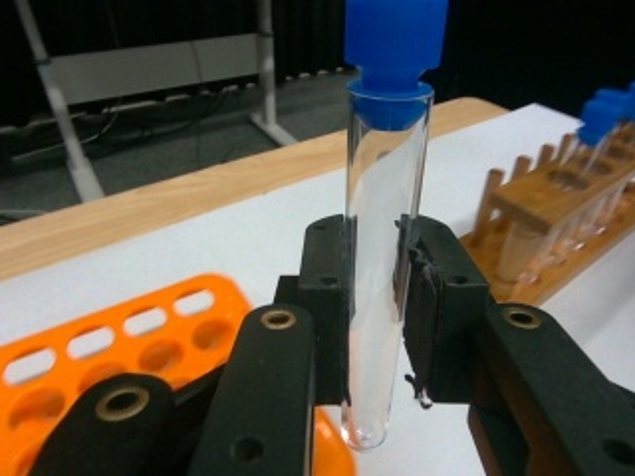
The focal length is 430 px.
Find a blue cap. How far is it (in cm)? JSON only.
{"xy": [600, 112], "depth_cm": 21.2}
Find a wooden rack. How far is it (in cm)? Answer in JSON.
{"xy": [562, 213], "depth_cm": 21.0}
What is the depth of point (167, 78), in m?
1.585
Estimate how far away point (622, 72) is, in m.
0.897
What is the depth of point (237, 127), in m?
1.895
